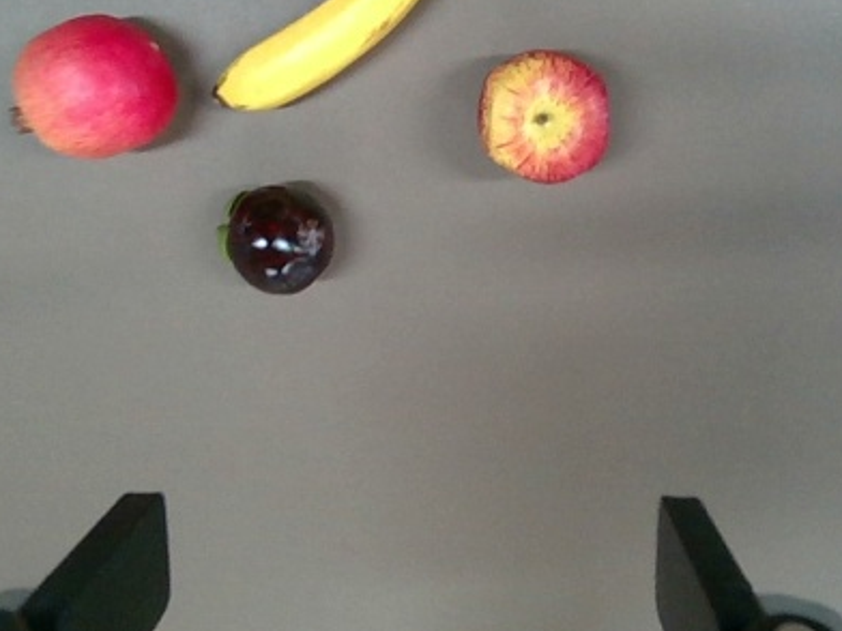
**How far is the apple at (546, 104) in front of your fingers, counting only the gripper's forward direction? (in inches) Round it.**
11 in

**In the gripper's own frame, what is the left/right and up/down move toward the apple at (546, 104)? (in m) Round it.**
0.05 m right / 0.10 m up

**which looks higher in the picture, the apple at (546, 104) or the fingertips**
The apple at (546, 104)

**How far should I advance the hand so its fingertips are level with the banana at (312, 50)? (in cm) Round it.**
29 cm

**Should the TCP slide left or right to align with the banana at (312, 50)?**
Left

